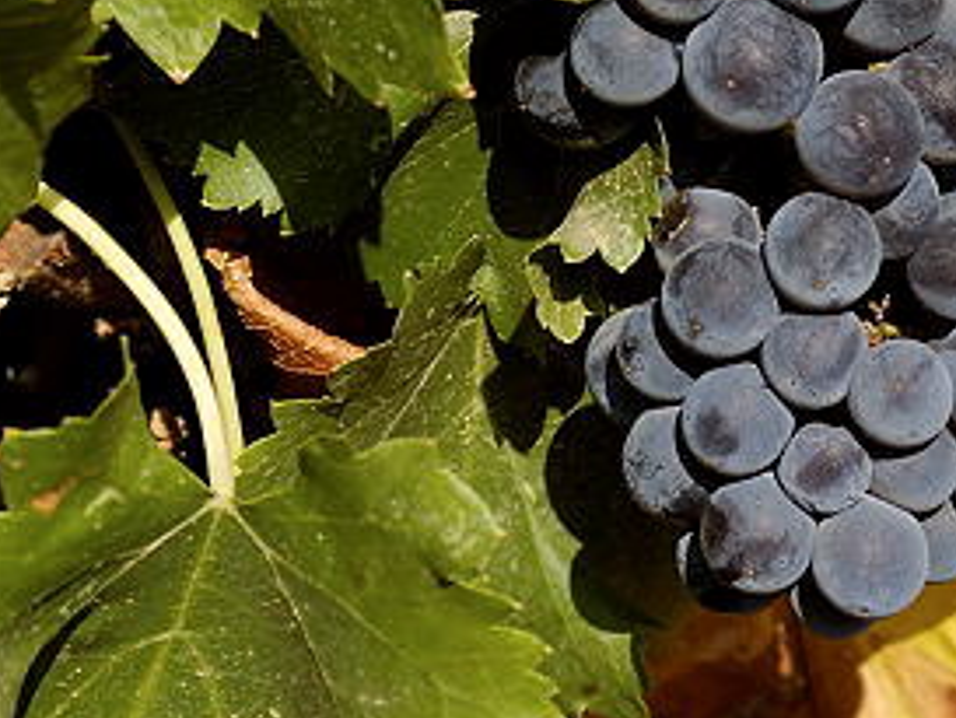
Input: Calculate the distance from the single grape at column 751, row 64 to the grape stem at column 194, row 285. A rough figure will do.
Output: 8 centimetres
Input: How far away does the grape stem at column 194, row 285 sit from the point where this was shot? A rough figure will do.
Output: 43 centimetres
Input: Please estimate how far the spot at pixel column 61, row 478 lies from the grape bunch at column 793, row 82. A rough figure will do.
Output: 9 centimetres
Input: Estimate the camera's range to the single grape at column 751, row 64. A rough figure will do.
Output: 39 centimetres
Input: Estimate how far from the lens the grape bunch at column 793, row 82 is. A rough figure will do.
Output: 40 centimetres
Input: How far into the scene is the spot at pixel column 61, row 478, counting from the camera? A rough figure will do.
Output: 40 centimetres
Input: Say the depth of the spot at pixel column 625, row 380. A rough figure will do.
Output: 41 centimetres
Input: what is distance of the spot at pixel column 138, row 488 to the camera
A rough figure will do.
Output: 41 centimetres
